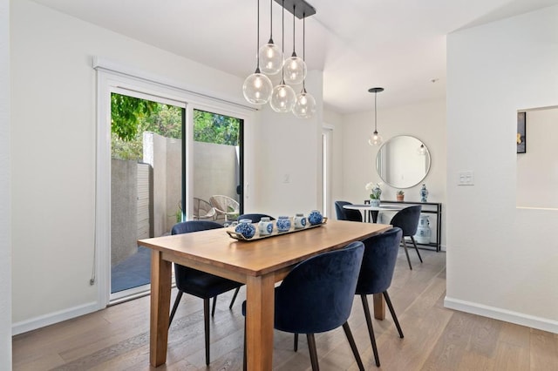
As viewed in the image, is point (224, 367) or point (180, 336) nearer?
point (224, 367)

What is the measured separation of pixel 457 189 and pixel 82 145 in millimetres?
3235

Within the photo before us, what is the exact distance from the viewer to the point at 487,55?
2533 mm

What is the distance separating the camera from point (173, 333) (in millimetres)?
2219

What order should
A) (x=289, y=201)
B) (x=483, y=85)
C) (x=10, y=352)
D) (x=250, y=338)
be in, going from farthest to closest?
(x=289, y=201)
(x=483, y=85)
(x=250, y=338)
(x=10, y=352)

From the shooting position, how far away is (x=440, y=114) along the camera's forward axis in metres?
4.88

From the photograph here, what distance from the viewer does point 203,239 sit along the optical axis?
1899mm

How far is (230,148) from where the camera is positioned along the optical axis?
3.94 m

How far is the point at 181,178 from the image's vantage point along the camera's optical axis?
3.41 metres

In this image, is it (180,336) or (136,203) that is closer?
(180,336)

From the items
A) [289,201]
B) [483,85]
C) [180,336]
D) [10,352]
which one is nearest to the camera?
[10,352]

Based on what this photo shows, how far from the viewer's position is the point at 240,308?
8.78 feet

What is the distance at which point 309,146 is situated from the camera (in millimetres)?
3664

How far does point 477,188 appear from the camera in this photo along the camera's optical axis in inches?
102

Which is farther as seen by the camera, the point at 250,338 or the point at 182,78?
the point at 182,78

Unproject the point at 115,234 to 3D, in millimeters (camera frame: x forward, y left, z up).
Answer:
(2877, 1544, -465)

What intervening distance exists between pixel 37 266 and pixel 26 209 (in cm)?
45

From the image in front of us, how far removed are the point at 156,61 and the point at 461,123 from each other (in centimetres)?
292

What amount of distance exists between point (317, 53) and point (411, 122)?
2.79m

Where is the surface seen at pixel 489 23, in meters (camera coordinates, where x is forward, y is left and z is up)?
(2.52, -1.74, 1.34)

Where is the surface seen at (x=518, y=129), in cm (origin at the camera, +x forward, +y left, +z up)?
(298, -234, 55)

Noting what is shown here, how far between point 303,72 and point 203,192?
2062 millimetres

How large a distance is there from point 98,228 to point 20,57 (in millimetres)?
1414
